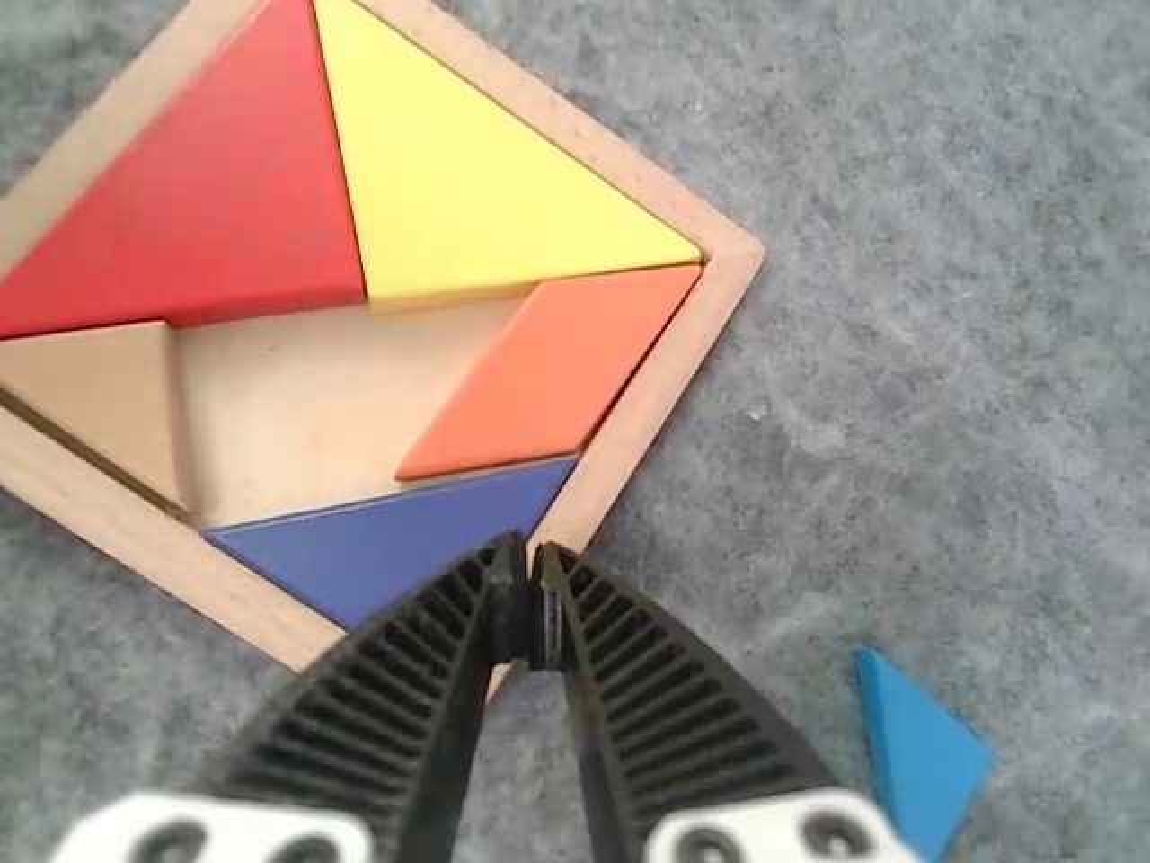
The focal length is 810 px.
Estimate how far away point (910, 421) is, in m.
0.186
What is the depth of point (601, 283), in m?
0.165
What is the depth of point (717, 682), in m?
0.095
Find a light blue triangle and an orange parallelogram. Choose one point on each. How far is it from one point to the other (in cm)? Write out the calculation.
Light blue triangle: pixel (917, 747), depth: about 16.8 cm
Orange parallelogram: pixel (548, 369), depth: about 16.0 cm
Gap in the image plane: about 10.8 cm
Depth gap = 16.8 - 16.0 = 0.8 cm
Distance = sqrt(gap in the image plane^2 + depth gap^2) = sqrt(10.8^2 + 0.8^2) = 10.8 cm
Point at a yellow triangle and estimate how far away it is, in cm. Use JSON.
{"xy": [459, 171], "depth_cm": 16.2}
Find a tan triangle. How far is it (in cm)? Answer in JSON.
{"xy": [108, 396], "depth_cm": 14.1}
